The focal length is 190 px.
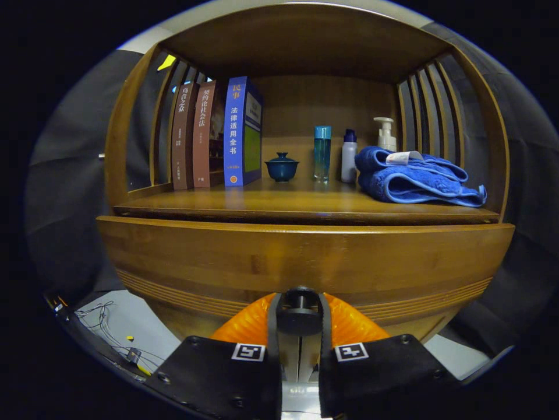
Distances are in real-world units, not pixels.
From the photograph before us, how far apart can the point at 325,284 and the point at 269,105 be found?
0.546 m

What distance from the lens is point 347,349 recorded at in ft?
0.203

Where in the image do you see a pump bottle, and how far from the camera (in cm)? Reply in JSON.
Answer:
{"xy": [387, 133], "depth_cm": 37.2}

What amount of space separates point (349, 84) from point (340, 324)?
2.072 ft

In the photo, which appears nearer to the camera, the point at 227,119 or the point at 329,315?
the point at 329,315

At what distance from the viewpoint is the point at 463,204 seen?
0.183 meters

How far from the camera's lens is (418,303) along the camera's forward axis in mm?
150

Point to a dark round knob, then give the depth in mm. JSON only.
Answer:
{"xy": [301, 299], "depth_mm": 137}

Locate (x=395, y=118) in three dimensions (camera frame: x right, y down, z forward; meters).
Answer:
(0.327, -0.315, 0.424)

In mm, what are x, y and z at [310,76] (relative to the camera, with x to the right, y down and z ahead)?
(76, -461, 433)

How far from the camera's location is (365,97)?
0.427 metres

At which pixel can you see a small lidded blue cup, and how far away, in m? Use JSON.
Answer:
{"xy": [280, 166], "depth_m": 0.414}

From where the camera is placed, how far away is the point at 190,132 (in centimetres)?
34.2

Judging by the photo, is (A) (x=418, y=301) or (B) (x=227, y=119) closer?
(A) (x=418, y=301)

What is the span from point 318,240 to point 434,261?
0.124m

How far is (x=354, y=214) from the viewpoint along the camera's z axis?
16.3 centimetres

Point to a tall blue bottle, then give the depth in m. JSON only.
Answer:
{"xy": [323, 151], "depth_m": 0.416}

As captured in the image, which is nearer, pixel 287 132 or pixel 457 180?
pixel 457 180

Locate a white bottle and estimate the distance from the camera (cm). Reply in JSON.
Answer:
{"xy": [349, 157], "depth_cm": 41.5}

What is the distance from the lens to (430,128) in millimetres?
290

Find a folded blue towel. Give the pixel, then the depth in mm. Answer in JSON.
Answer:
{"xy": [417, 181], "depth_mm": 190}

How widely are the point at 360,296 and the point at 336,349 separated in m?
0.106

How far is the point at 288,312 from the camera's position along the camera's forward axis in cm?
11.6
